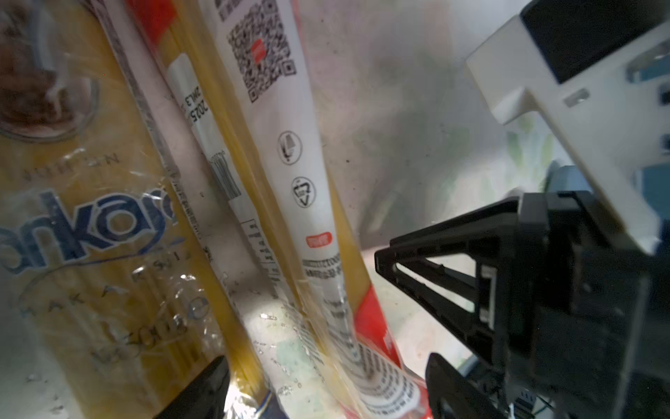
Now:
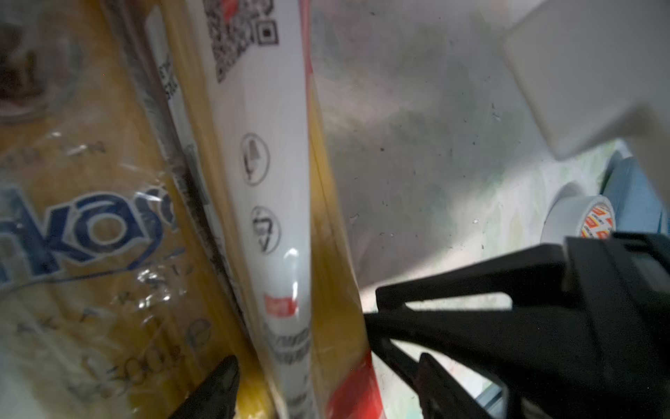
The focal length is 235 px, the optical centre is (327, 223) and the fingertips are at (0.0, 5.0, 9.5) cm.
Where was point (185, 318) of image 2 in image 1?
[187, 295]
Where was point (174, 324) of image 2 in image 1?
[178, 300]
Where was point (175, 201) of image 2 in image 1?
[173, 200]
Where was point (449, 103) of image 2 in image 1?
[404, 122]
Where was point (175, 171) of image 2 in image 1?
[173, 176]
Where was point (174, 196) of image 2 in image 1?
[172, 196]
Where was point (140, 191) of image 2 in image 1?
[146, 192]
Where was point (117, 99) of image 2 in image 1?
[126, 121]
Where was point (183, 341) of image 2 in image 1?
[185, 314]
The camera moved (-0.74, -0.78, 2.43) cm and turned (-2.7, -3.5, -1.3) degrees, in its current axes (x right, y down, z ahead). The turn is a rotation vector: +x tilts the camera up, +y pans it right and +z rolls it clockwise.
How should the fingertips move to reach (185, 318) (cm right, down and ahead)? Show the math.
In image 1: (187, 295)
Lens distortion: small
Corrected for the turn = (187, 295) rotated by (2.7, 3.5, 1.3) degrees = (206, 278)
Shift in y = 278 - 318 = -40 px
Pixels from centre = 278 - 223 = 55 px
Depth = (focal length * move down - pixels from centre * move ahead) / shift = (235 * (-0.78) - 55 * 2.43) / (-40) = (-183.3 - 133.65) / (-40) = -316.95 / (-40) = 7.9 cm
Right of the camera ≈ -4.8 cm
Down from the camera ≈ 3.0 cm
From the fingertips = (right, down, depth) - fingertips = (-4.8, 3.0, 7.9) - (0.0, 5.0, 9.5) = (-4.8, -2.0, -1.6) cm
Would the fingertips close on that exact spot? no
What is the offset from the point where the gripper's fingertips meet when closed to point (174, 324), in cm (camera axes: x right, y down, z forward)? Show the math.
In image 1: (178, 300)
Lens distortion: small
Corrected for the turn = (178, 300) rotated by (2.7, 3.5, 1.3) degrees = (198, 282)
Shift in y = 282 - 324 = -42 px
Pixels from centre = 282 - 223 = 59 px
Depth = (focal length * move down - pixels from centre * move ahead) / shift = (235 * (-0.78) - 59 * 2.43) / (-42) = (-183.3 - 143.37) / (-42) = -326.67 / (-42) = 7.8 cm
Right of the camera ≈ -5.0 cm
Down from the camera ≈ 3.1 cm
From the fingertips = (right, down, depth) - fingertips = (-5.0, 3.1, 7.8) - (0.0, 5.0, 9.5) = (-5.0, -1.9, -1.7) cm
Would the fingertips close on that exact spot? no
